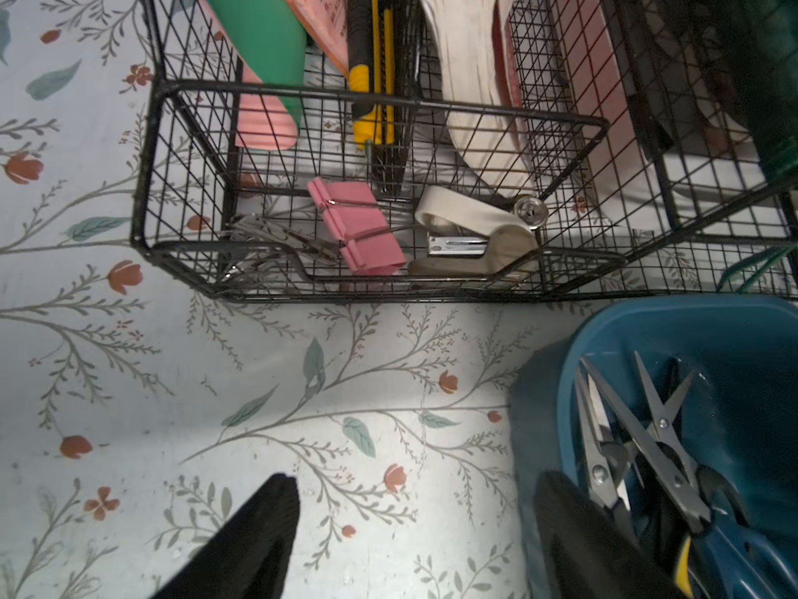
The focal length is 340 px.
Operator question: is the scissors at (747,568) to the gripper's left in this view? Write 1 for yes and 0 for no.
0
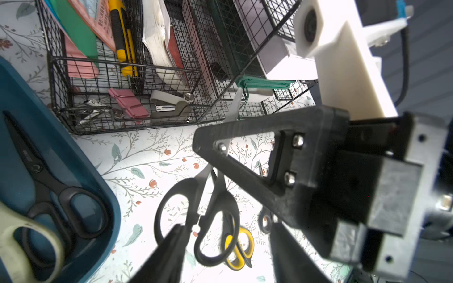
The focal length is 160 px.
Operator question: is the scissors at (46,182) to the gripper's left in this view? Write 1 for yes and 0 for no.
1
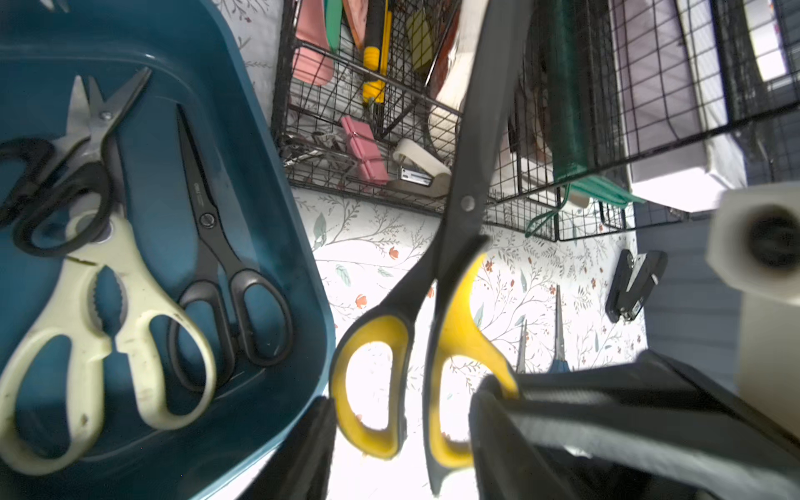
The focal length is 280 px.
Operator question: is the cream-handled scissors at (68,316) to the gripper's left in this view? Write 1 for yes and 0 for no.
1
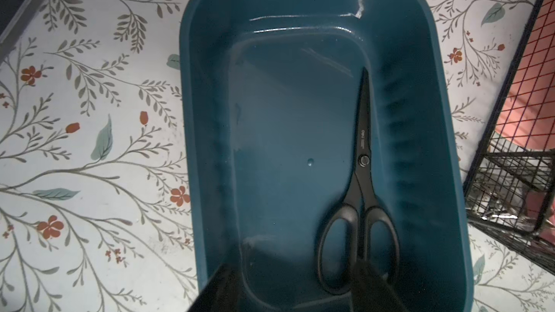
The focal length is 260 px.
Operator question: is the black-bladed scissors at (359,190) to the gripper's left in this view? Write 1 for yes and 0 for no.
0
